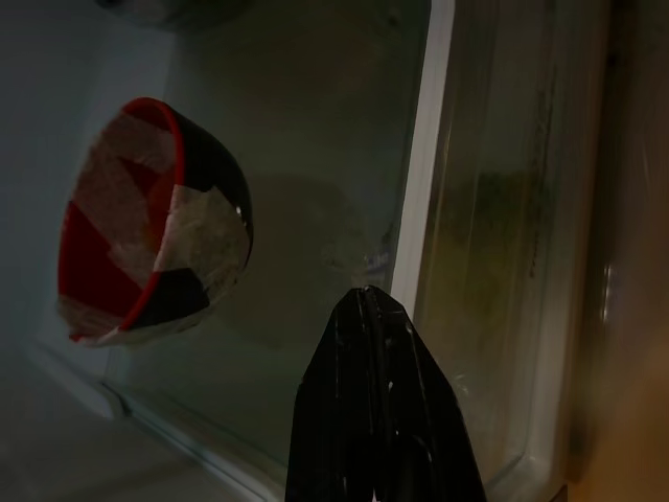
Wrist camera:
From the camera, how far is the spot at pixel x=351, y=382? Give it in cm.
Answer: 7.2 cm
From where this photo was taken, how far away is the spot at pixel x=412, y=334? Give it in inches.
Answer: 3.3 in
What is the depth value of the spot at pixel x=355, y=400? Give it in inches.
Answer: 2.7 in
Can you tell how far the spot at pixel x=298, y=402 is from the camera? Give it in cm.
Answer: 7.9 cm
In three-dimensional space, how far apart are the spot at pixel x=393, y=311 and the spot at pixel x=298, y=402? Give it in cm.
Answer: 2.7 cm
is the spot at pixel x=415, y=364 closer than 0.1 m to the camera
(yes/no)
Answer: yes
